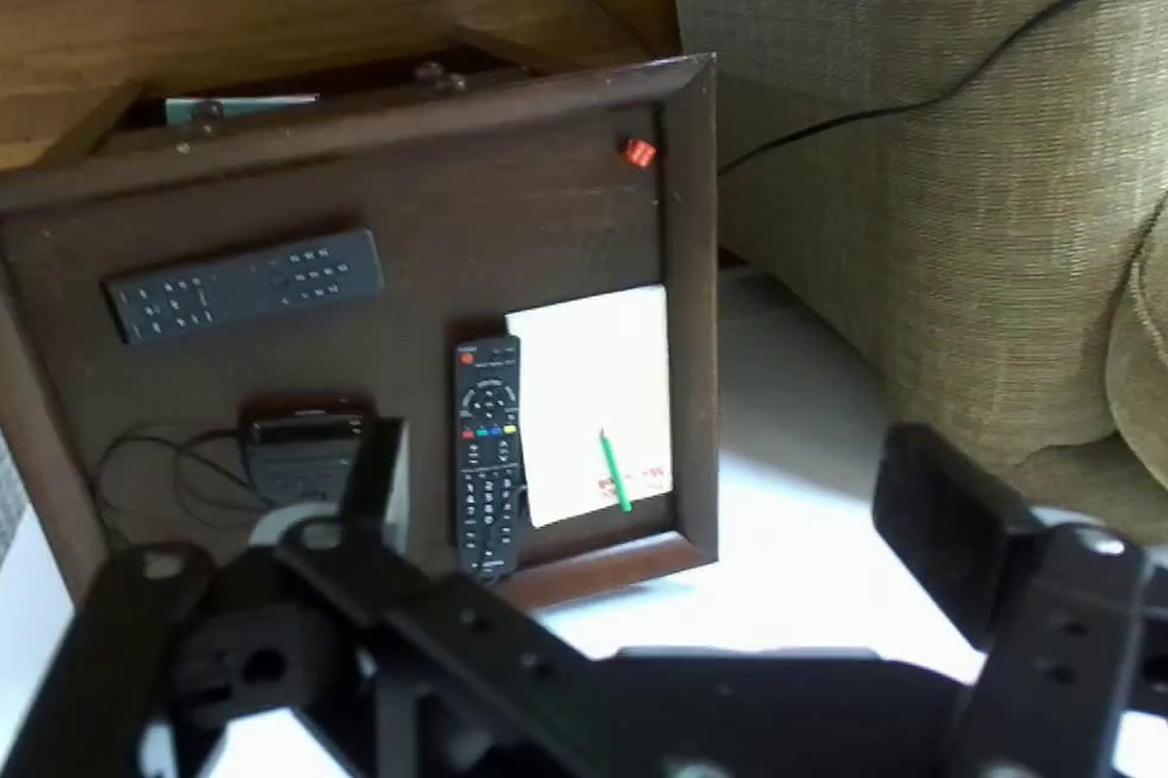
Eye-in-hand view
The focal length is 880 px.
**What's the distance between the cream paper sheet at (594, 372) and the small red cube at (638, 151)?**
17 cm

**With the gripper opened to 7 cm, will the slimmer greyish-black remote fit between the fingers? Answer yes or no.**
yes

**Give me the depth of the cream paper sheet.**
67 cm

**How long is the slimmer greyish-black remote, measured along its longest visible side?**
18 cm

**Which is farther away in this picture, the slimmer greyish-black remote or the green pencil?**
the green pencil

